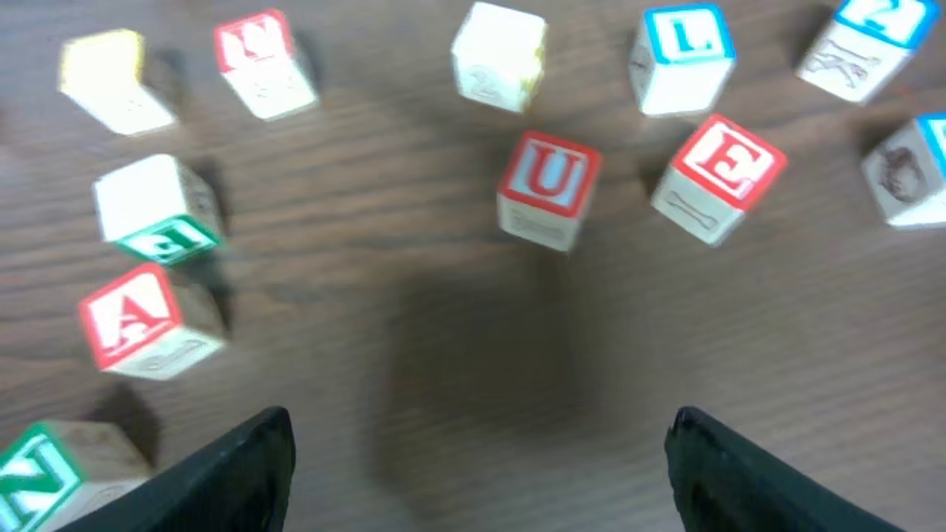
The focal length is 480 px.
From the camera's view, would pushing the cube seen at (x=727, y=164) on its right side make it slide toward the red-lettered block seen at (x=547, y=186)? Yes.
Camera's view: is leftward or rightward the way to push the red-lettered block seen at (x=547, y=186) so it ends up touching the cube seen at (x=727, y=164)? Rightward.
